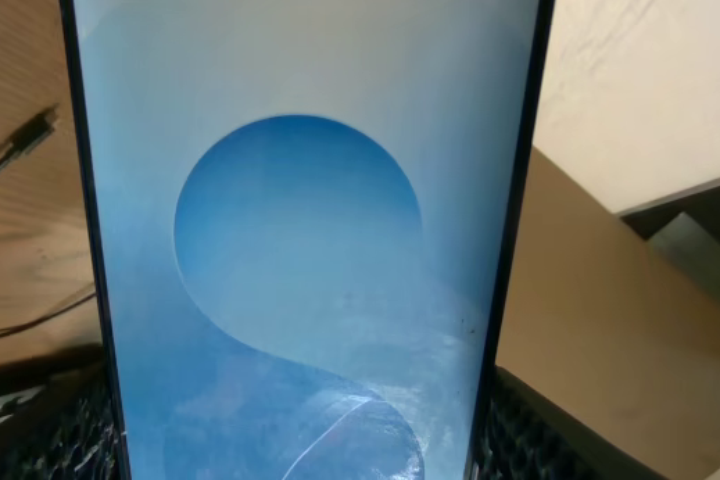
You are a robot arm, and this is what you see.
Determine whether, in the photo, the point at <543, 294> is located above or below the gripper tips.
above
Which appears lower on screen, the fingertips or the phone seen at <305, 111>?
the fingertips
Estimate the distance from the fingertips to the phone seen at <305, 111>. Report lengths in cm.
5.7 centimeters
